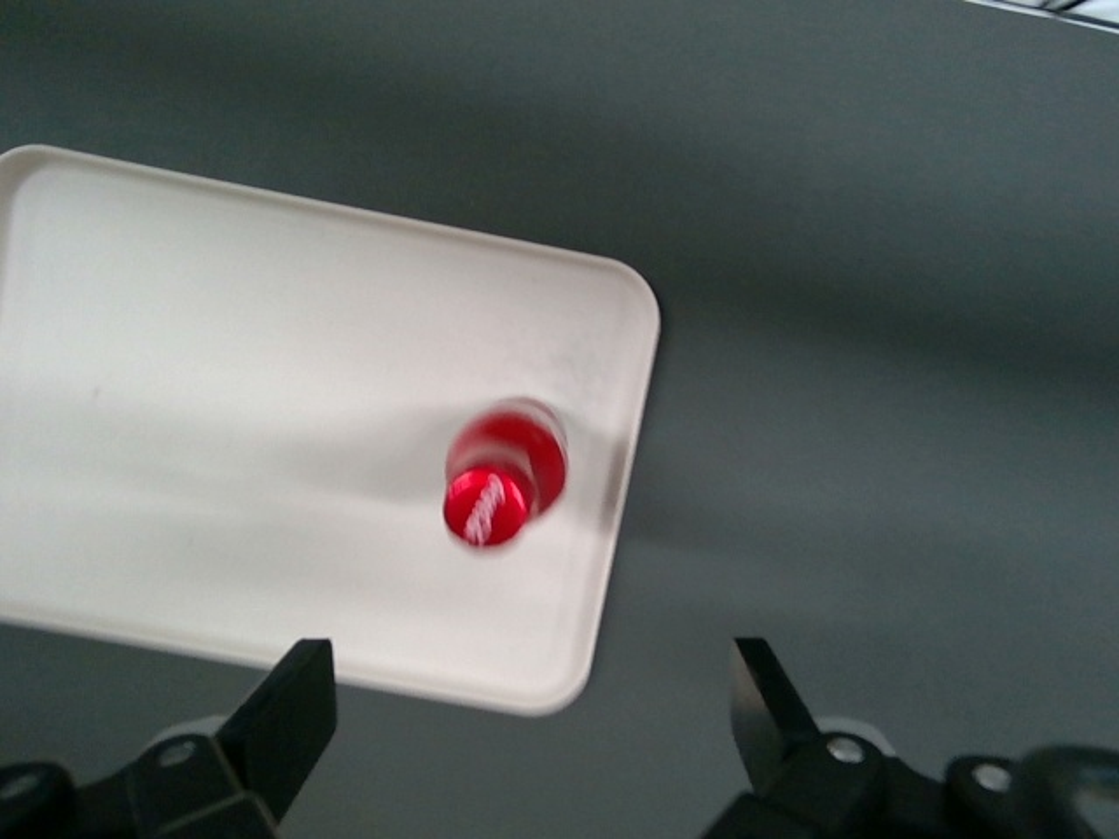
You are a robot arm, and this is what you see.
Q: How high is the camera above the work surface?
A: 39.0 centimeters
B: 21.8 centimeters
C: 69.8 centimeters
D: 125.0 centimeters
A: A: 39.0 centimeters
